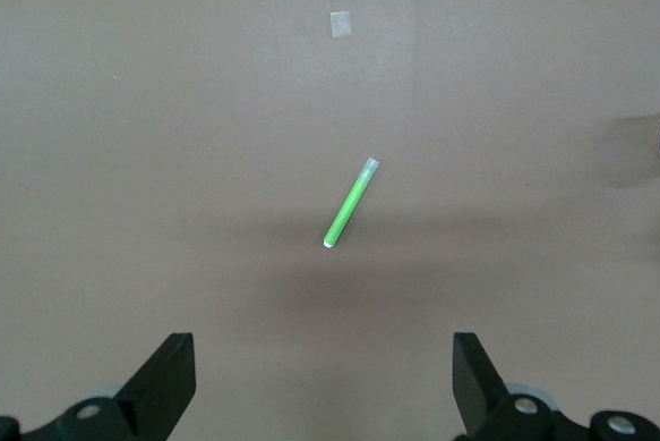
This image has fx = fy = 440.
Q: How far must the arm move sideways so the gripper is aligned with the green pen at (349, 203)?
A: Right 0.2 inches
